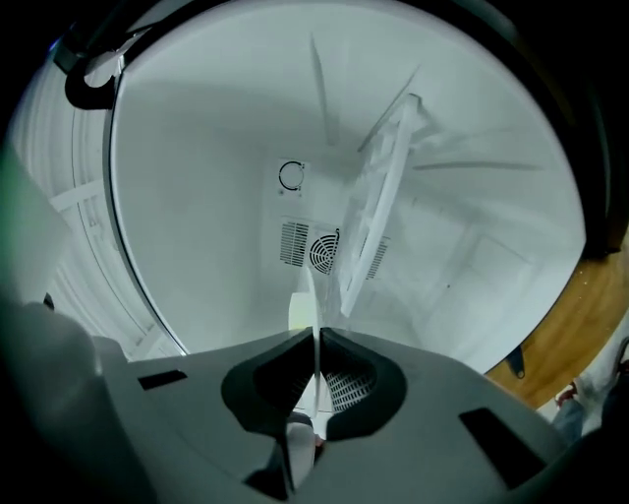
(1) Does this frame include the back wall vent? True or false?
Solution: True
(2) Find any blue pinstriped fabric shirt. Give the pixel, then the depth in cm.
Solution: This photo doesn't show any blue pinstriped fabric shirt.
